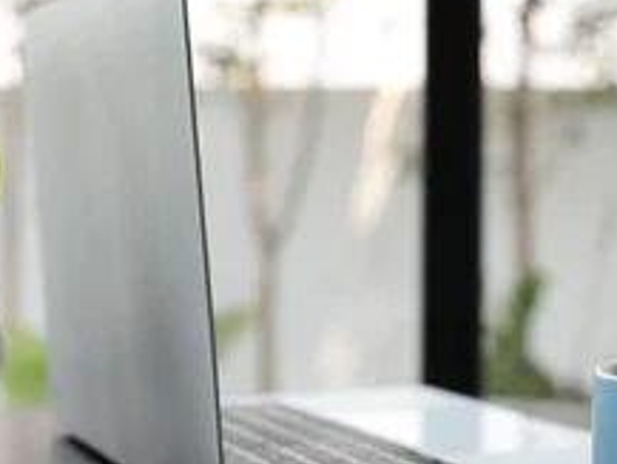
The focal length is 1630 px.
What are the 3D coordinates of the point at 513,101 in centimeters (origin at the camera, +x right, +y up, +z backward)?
(24, 15, -186)

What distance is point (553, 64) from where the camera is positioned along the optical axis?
6.11 ft

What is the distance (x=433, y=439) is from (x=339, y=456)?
96 millimetres

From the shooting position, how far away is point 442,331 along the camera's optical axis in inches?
71.0

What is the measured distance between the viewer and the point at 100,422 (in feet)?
3.44

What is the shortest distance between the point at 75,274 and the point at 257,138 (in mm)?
742

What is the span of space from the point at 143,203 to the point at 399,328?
1.00m

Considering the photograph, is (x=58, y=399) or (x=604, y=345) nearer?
(x=58, y=399)

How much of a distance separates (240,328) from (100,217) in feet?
2.75

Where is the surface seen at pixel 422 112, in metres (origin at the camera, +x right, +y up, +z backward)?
(0.13, 0.13, -1.81)

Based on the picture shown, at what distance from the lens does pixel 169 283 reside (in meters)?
0.84

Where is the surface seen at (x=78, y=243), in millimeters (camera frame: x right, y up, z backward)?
(-149, -7, -1057)

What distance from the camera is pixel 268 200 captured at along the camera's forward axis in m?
1.82

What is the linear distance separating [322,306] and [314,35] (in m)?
0.30

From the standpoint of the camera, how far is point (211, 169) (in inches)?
70.3

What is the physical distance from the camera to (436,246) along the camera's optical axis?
5.93ft

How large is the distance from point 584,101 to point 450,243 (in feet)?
0.77

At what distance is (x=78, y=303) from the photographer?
3.54 feet

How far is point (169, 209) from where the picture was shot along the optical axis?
32.4 inches
